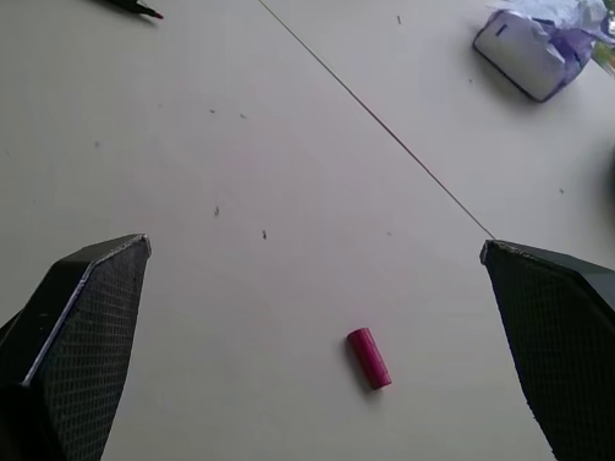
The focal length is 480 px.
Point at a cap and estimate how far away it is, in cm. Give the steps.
Position in the image: (367, 357)
Edge pixels: (356, 331), (382, 387)
Span in pixels = sqrt((382 - 356)^2 + (387 - 331)^2) = 62 px
Real span ≈ 3.2 cm
Distance from the camera = focal length * real span / span in pixels = 480 * 3.2 / 62 = 24.8 cm
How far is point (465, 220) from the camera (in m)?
0.379
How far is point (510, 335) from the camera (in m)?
0.094
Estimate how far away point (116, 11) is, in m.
0.352
